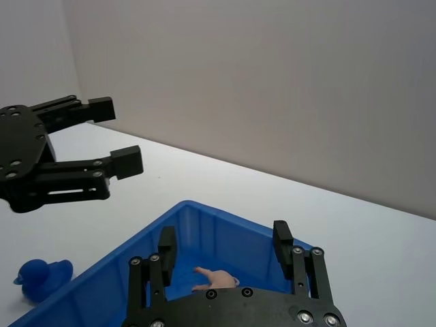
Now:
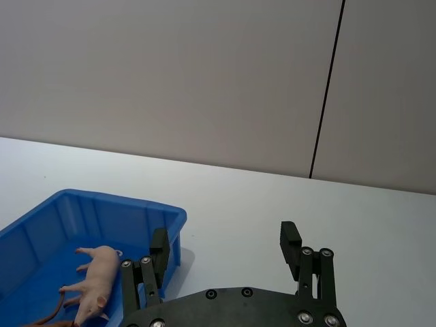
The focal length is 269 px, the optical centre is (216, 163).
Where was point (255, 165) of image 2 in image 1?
[383, 198]
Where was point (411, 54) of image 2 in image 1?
out of view
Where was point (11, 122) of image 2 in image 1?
[134, 122]
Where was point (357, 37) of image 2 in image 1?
out of view
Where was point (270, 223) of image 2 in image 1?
[412, 281]
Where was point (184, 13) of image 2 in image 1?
[325, 20]
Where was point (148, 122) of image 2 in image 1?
[262, 135]
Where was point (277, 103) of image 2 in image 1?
[430, 129]
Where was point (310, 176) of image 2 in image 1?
out of view
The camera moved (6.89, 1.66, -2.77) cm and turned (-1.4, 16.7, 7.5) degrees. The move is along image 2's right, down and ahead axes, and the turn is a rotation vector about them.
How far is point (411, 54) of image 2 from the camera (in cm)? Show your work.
In image 1: out of view, so can't triangulate
Depth ≈ 40.6 cm
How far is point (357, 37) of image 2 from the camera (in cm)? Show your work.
In image 1: out of view, so can't triangulate
Depth ≈ 41.6 cm
